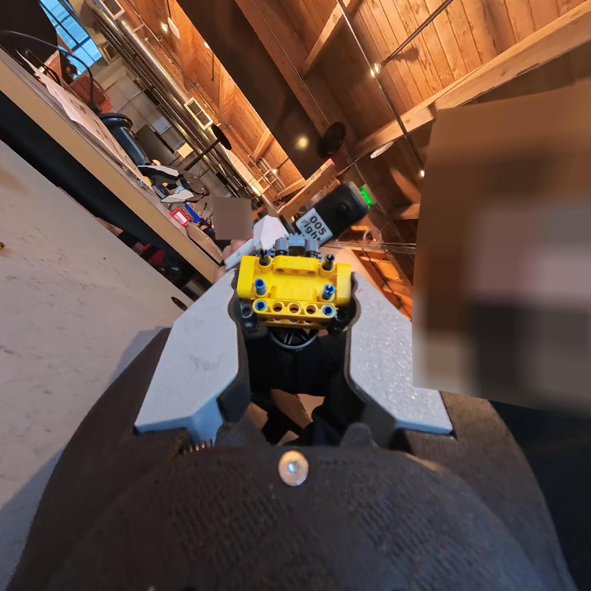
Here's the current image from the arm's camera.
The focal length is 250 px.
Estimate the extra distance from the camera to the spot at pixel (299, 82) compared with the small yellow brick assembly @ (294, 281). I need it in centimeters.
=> Looks like 333.3 cm.
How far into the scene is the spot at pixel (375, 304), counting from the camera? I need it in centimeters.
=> 10.3 cm.
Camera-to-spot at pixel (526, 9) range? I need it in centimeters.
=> Its depth is about 178.3 cm.
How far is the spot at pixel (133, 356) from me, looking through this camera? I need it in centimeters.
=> Approximately 20.5 cm.
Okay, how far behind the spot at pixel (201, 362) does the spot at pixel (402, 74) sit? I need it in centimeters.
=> Approximately 267.4 cm.
